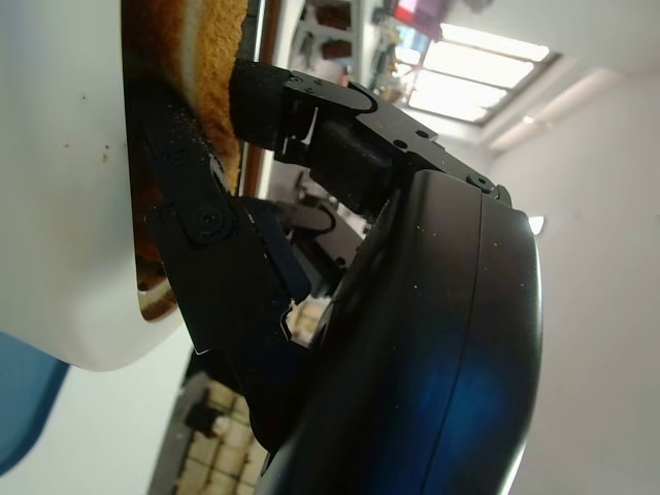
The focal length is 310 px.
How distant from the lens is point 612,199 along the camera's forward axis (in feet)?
8.696

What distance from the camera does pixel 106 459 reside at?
1.251ft

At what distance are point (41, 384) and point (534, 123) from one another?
505.1cm

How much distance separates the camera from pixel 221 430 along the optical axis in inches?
100.07

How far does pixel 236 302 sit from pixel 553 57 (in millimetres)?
4691

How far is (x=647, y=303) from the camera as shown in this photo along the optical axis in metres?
2.130

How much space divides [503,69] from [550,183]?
1.405 metres

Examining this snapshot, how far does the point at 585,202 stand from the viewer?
287.6 centimetres

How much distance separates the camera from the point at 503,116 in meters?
4.141

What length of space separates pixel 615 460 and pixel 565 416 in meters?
0.406

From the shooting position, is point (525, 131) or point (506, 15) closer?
point (506, 15)

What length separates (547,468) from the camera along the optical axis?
2.276 m

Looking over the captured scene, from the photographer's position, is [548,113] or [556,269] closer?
[556,269]

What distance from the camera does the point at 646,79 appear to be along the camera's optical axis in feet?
8.903

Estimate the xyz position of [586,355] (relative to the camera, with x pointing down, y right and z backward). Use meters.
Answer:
(0.878, 2.075, -2.363)

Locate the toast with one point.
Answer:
(211, 72)

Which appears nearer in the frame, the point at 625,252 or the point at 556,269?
the point at 625,252

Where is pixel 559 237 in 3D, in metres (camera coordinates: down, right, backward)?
(-0.043, 2.329, -2.977)
